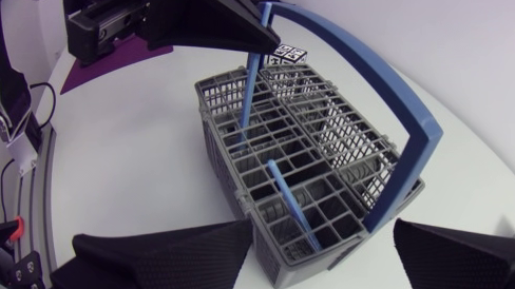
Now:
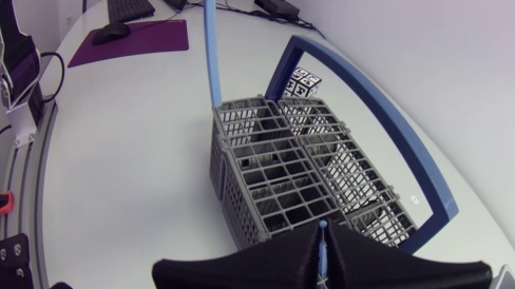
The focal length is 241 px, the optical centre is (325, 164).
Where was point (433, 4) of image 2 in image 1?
out of view
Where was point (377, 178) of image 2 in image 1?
[368, 129]
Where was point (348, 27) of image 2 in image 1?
[331, 1]
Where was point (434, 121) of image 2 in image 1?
[433, 77]
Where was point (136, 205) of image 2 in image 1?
[138, 201]
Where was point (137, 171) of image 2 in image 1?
[137, 170]
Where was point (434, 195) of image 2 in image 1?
[414, 115]
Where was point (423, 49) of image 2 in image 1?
[409, 7]
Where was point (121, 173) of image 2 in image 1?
[122, 175]
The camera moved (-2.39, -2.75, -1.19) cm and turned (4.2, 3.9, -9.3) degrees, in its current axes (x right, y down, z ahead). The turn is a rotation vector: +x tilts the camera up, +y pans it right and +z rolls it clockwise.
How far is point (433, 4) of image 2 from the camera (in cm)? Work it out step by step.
Match in image 1: out of view, so can't triangulate
Estimated depth ≈ 54.4 cm
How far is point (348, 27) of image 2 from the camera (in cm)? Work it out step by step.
Match in image 1: (331, 1)
Lens distortion: too large to triangulate
Estimated depth ≈ 80.3 cm
